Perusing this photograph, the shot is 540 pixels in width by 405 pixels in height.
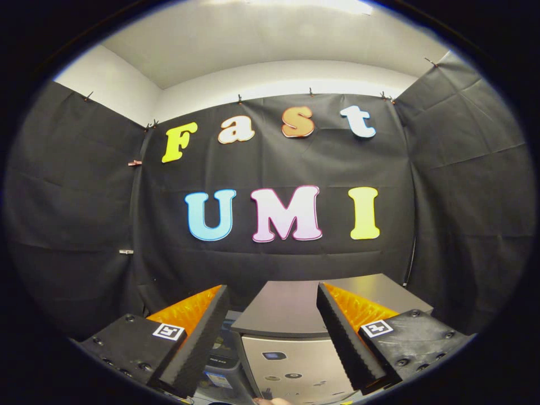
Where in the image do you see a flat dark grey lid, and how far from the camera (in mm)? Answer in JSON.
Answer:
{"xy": [285, 306], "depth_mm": 363}

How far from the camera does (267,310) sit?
13.76 inches

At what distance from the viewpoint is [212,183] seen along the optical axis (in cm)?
100.7

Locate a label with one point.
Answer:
(216, 379)

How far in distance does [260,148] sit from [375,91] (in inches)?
45.93

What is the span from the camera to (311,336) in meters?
0.244

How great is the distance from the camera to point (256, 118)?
1050 mm

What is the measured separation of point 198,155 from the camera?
41.88 inches

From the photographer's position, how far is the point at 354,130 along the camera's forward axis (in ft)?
3.031

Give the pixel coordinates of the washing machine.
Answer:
[296,365]

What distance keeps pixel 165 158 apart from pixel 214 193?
1.758 ft

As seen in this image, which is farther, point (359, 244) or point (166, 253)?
point (166, 253)

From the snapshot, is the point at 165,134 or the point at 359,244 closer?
the point at 359,244

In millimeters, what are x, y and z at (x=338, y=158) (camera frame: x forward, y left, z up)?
(911, -365, 273)

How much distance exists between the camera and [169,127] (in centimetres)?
118.1

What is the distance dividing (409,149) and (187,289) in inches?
65.39

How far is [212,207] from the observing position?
97.9 centimetres

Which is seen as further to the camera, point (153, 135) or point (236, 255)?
point (153, 135)

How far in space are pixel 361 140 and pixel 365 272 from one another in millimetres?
820

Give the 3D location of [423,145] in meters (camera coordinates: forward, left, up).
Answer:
(0.712, -0.851, 0.381)
